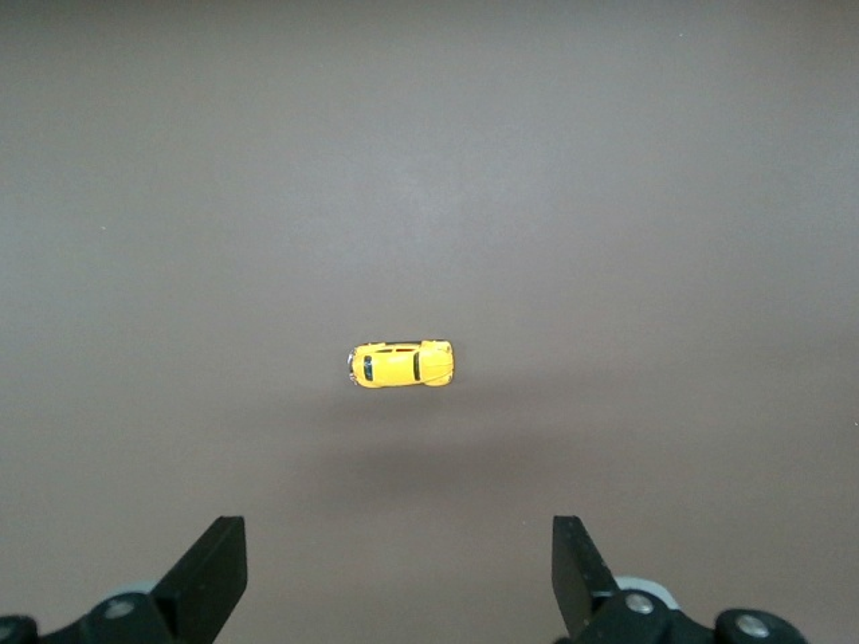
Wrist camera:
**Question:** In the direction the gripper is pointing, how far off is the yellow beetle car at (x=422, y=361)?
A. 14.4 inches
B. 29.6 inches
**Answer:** A

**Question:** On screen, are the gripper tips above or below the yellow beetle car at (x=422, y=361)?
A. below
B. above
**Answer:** A

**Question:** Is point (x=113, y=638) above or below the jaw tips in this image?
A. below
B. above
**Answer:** A

